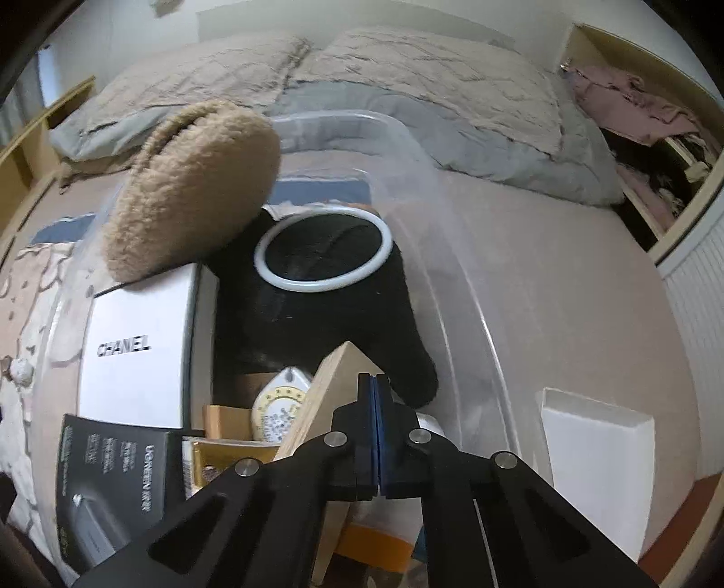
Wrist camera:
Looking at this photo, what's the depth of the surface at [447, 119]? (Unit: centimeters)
51.6 cm

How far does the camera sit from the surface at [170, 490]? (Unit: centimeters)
7.5 cm

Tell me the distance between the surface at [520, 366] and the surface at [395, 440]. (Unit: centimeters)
31.5 cm

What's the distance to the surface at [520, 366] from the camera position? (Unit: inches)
12.8 in

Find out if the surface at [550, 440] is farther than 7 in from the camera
yes

